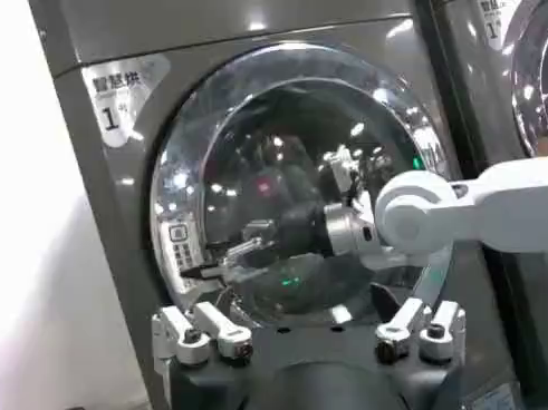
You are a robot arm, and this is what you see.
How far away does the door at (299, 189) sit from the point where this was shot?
Roughly 633 millimetres
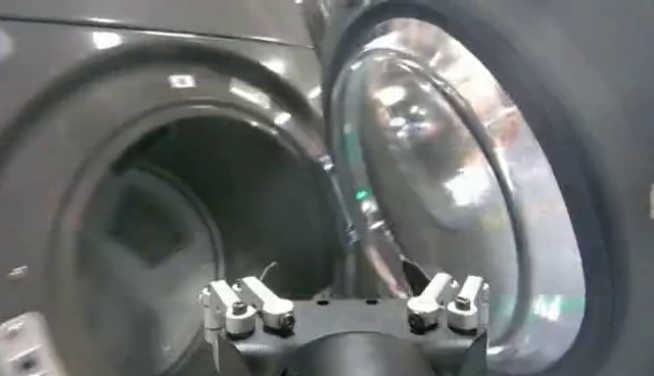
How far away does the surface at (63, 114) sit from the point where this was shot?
Roughly 331 millimetres
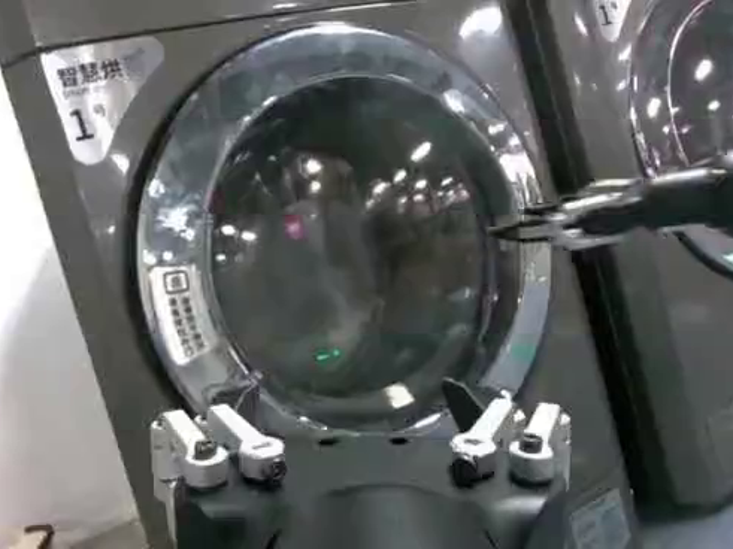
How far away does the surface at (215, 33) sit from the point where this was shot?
Roughly 562 millimetres
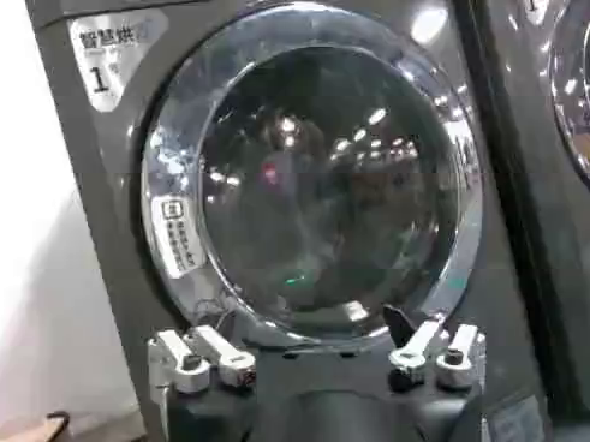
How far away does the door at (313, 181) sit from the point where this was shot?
Roughly 633 millimetres
